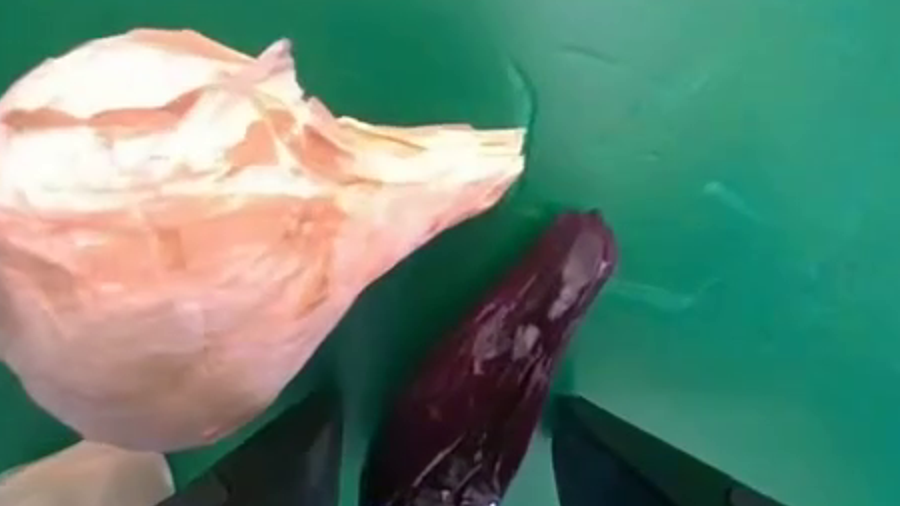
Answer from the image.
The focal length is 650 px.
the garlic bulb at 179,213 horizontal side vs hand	left
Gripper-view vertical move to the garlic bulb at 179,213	up
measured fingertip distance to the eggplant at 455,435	2.1 cm
